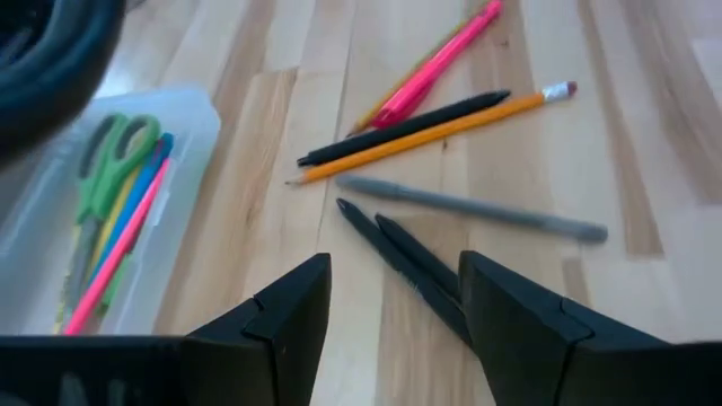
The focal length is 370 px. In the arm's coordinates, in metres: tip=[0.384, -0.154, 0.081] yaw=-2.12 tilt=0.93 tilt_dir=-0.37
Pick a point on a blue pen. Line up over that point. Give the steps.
Blue pen: at (151, 165)
Spot straight below the gripper: (426, 336)
Offset right in the image ≈ -0.193 m
Offset up in the image ≈ 0.131 m
Image right, in the arm's axes = (cos(yaw), sin(yaw)) = (cos(-2.12), sin(-2.12)) = (-0.522, -0.853)
Image up, in the arm's axes = (-sin(yaw), cos(yaw)) = (0.853, -0.522)
Move = offset right × image right + offset up × image up = -0.193 × (-0.522, -0.853) + 0.131 × (0.853, -0.522) = (0.212, 0.096) m
Goal = tip + move = (0.384, -0.154) + (0.212, 0.096) = (0.596, -0.058) m
Length of the move = √(0.212² + 0.096²) = 0.233 m
Lined up already (within 0.02 m)? 0.233 ≥ 0.02, so no
